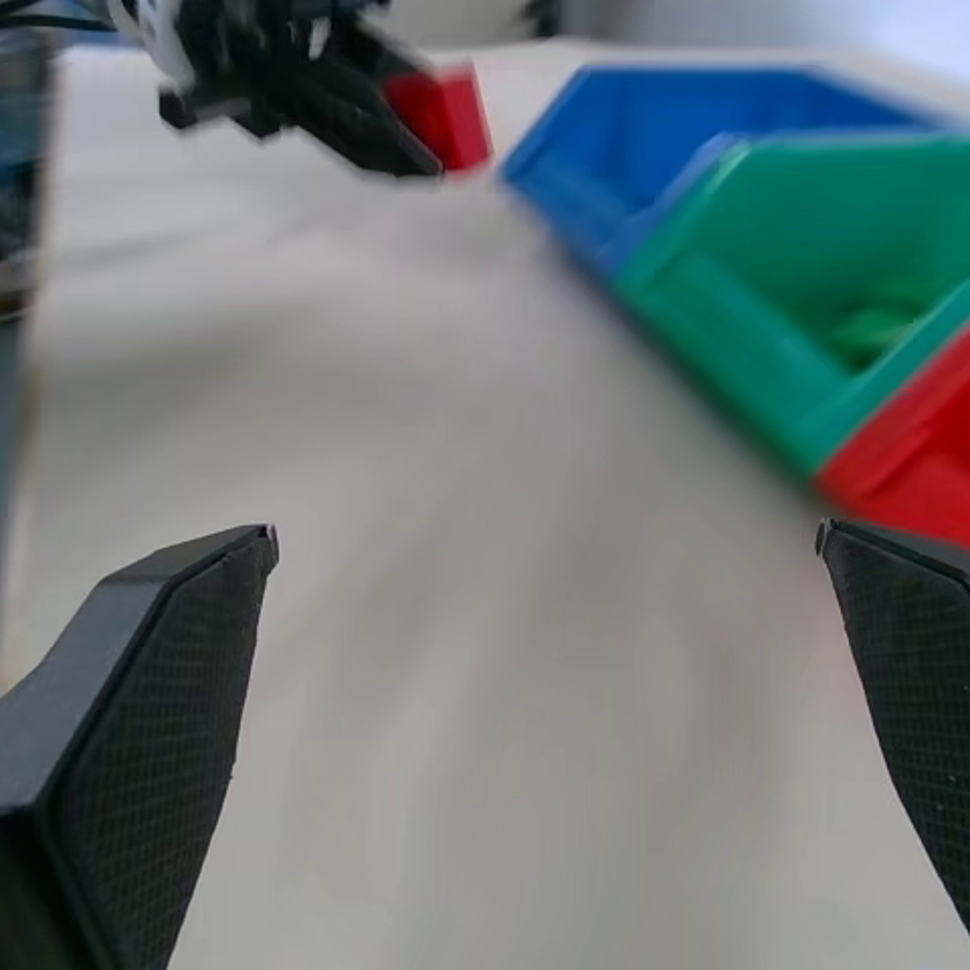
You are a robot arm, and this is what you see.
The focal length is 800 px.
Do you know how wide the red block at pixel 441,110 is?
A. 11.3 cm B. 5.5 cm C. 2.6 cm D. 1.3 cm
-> C. 2.6 cm
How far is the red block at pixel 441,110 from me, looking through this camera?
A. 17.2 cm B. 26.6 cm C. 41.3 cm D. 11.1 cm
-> B. 26.6 cm
